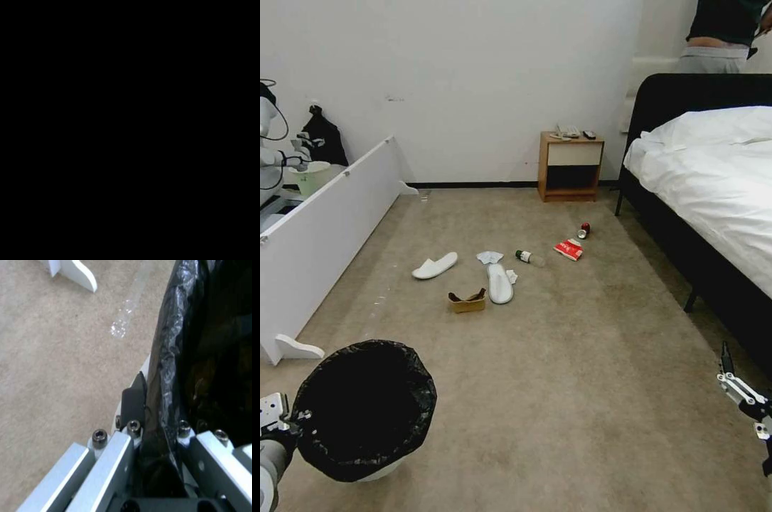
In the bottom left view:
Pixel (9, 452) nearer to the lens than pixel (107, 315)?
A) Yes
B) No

A) Yes

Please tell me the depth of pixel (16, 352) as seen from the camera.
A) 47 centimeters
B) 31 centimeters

A) 47 centimeters

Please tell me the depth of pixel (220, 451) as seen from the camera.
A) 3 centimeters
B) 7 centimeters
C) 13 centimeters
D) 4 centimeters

B) 7 centimeters

